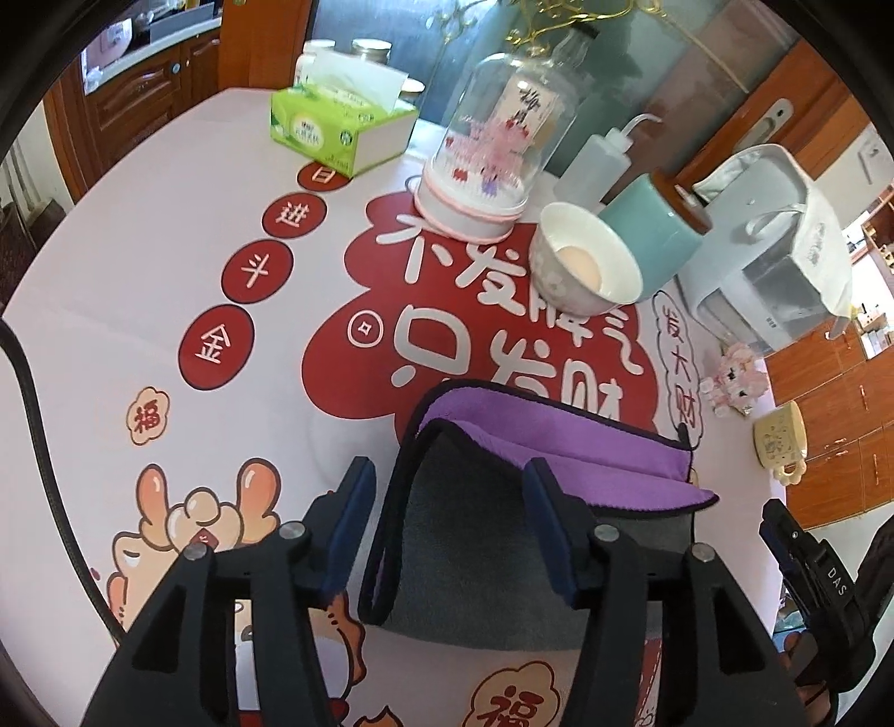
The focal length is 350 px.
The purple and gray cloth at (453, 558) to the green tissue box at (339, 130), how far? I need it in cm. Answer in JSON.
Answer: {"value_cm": 35.2}
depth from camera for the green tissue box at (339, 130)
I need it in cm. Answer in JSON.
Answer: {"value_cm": 24.2}
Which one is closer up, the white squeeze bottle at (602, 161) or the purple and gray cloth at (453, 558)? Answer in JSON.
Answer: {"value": "purple and gray cloth"}
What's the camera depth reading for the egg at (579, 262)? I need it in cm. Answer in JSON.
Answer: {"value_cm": 27.6}
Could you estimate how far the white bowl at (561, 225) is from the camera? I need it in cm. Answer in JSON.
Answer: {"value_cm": 27.9}
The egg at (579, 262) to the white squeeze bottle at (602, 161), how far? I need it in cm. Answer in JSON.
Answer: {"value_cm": 17.2}
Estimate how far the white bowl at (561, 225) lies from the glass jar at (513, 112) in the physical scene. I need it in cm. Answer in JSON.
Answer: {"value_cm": 11.2}
